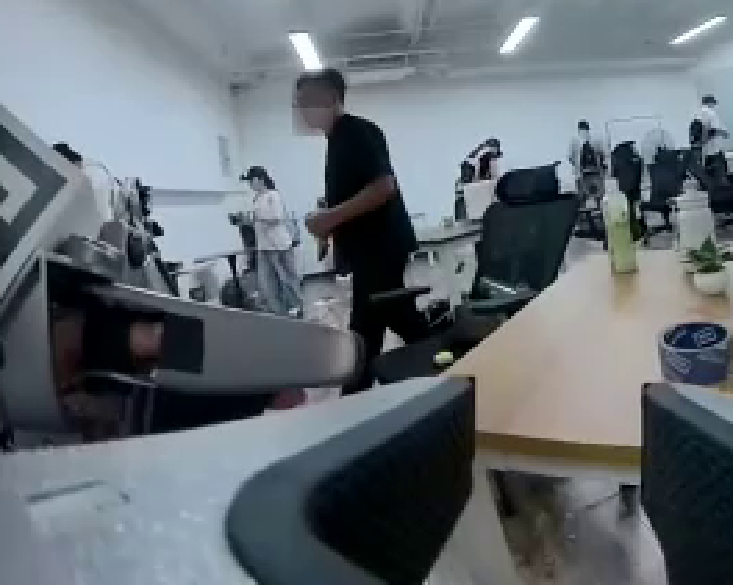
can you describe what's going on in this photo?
it's a bright indoor workspace with white walls and ceiling lights, where a person in dark clothes is walking past a desk and several other people are standing farther back. there are office chairs around, and a few items sit on the desk at the right. dark gripper jaws show at the bottom of the view.

Which one's further back, the tape at (701, 353) or the surface at (201, 18)?
the surface at (201, 18)

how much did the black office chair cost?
there's no way to tell the chair's price from the photo.

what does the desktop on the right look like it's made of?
it looks like light-coloured wood or a wood-look laminate.

